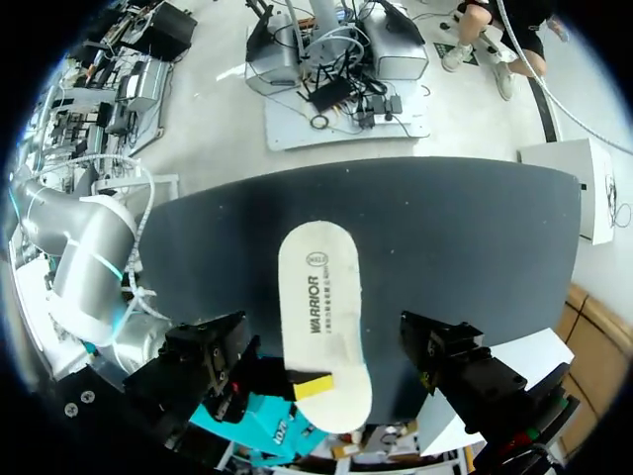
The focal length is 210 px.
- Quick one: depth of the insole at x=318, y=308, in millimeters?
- 168 mm
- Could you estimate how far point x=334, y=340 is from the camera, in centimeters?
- 16.9 cm
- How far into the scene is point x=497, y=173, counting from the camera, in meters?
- 0.243 m
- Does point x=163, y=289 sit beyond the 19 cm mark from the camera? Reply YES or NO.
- YES
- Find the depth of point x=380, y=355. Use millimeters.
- 366 mm
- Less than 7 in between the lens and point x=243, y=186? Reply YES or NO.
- NO
